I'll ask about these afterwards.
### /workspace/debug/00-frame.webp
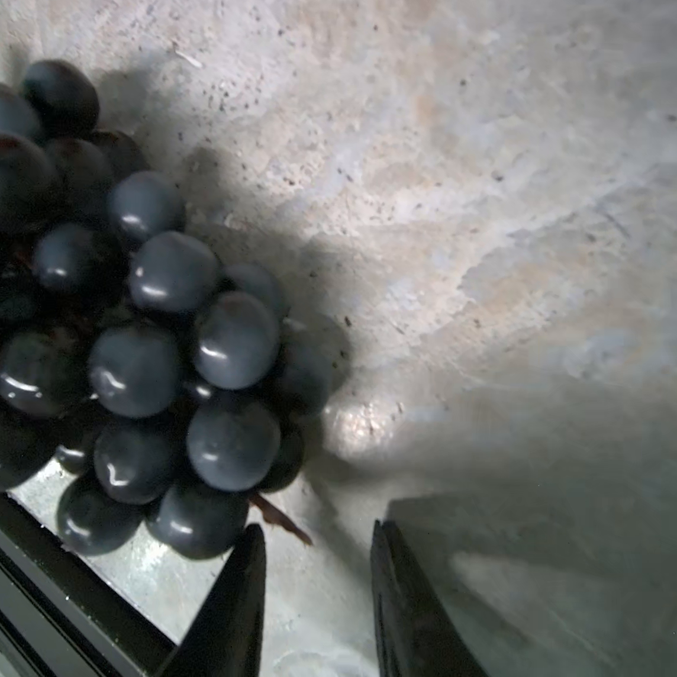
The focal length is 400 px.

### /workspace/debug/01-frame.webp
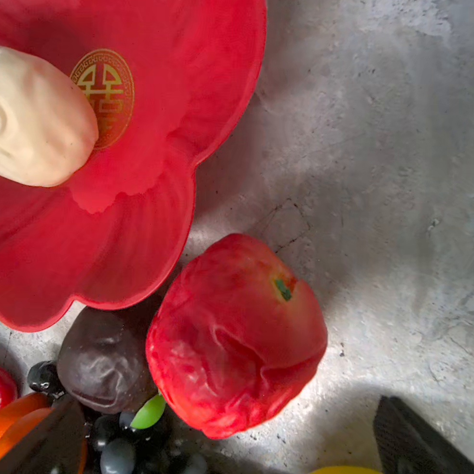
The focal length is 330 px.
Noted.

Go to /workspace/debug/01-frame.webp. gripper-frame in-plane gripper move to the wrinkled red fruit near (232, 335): 0.3 centimeters right; 0.9 centimeters up
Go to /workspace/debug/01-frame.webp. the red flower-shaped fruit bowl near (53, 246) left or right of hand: left
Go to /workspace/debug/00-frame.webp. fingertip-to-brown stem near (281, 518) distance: 1.7 centimeters
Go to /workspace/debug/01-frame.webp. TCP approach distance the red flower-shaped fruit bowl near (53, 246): 11.5 centimeters
